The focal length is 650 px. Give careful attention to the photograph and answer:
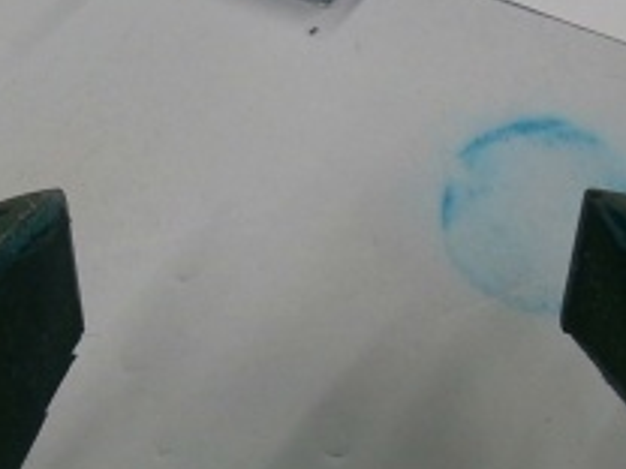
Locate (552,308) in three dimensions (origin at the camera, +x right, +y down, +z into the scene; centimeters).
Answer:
(4.9, 1.5, 13.4)

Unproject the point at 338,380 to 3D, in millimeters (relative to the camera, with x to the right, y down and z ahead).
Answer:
(5, 30, 134)

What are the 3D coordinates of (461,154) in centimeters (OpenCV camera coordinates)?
(3.5, -1.9, 15.7)

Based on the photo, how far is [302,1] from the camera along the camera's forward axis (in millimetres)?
195

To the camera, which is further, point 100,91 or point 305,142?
point 100,91

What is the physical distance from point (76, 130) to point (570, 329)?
0.471 ft

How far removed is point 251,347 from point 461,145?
6.9cm

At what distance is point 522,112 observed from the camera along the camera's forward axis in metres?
0.160

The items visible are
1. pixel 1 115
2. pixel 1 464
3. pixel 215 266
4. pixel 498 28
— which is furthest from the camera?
pixel 1 115

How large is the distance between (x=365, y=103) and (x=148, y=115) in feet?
0.200

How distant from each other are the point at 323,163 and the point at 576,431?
8.3 centimetres

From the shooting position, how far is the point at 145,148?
177 millimetres

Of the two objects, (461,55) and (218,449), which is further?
(461,55)

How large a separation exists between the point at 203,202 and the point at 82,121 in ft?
0.169

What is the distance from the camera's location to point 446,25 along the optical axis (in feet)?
0.586

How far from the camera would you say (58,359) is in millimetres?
95

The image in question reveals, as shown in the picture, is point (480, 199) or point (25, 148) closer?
point (480, 199)

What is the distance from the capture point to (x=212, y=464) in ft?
0.427

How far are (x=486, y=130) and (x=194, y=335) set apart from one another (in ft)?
0.276

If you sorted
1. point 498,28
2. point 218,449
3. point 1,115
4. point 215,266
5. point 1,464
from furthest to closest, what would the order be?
point 1,115
point 498,28
point 215,266
point 218,449
point 1,464

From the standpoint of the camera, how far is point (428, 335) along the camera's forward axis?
0.445ft

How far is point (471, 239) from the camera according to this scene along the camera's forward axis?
0.477 feet

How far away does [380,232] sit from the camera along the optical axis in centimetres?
15.0
